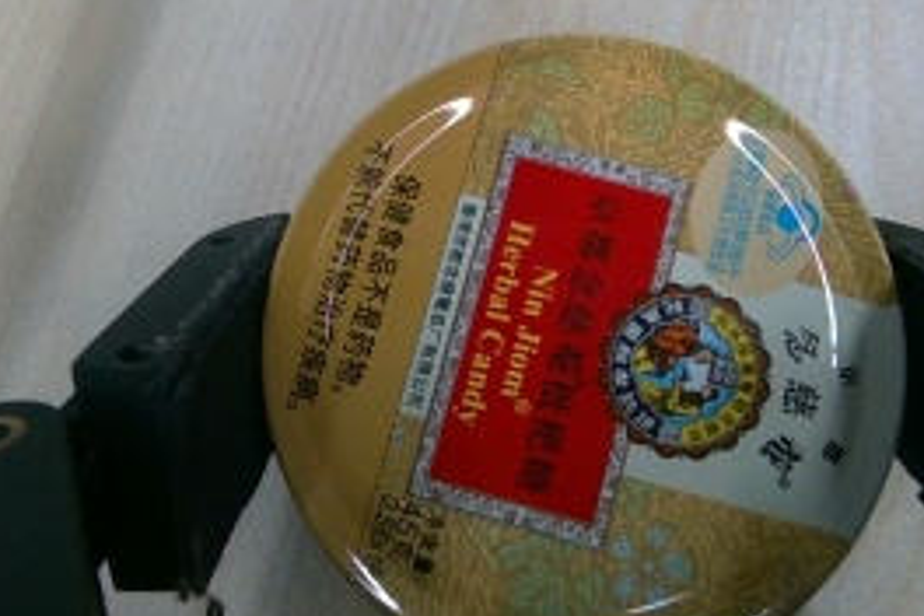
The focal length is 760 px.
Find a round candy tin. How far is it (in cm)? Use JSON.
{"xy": [586, 330], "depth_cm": 7.2}
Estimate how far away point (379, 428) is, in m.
0.07
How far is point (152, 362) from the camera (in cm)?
6.4
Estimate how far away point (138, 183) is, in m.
0.11
